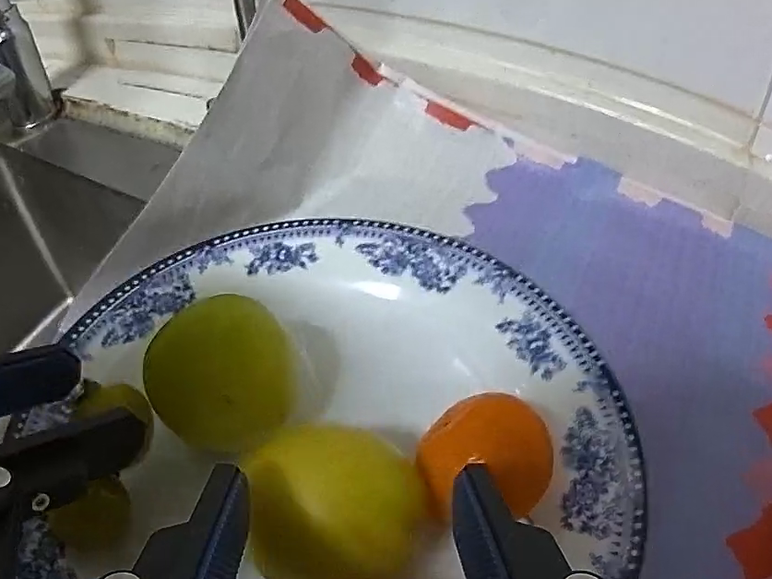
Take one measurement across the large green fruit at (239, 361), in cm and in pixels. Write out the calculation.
Actual size ~ 4.7 cm
Endpoints: (163, 423), (283, 327)
Size in pixels = sqrt((283 - 163)**2 + (423 - 327)**2) = 154 px
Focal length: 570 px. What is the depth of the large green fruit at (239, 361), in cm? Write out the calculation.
Depth = focal length * actual size / size in pixels = 570 * 4.7 / 154 = 17.4 cm
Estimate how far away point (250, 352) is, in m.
0.164
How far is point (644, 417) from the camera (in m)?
0.187
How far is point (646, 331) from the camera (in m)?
0.210
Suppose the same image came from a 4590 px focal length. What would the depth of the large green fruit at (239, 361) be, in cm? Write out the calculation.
Depth = focal length * actual size / size in pixels = 4590 * 4.7 / 154 = 140.1 cm
